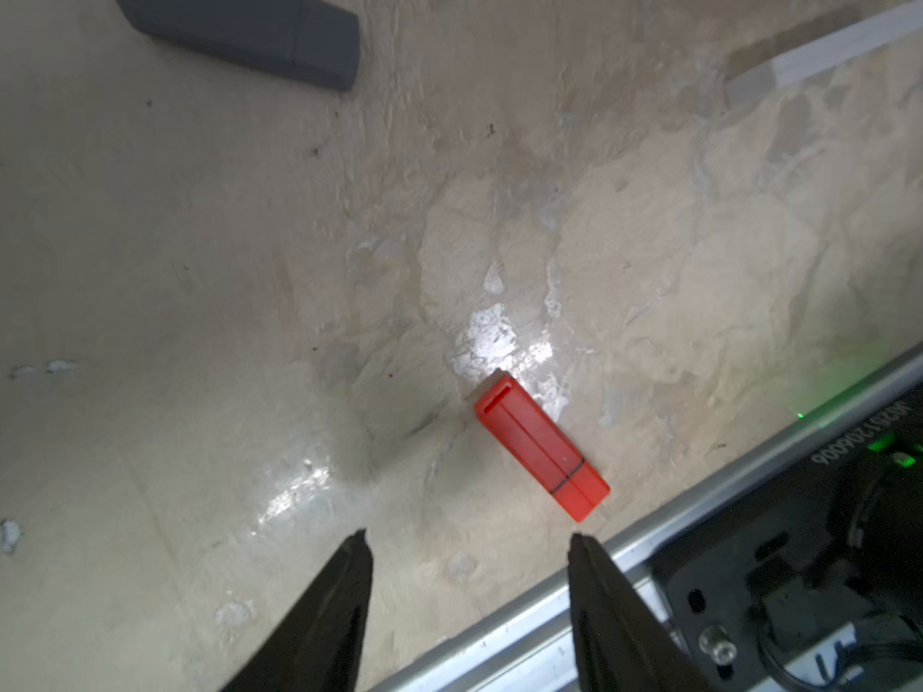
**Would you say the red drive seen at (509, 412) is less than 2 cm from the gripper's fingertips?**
no

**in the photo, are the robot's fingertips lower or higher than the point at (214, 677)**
higher

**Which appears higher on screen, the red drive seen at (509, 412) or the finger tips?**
the red drive seen at (509, 412)

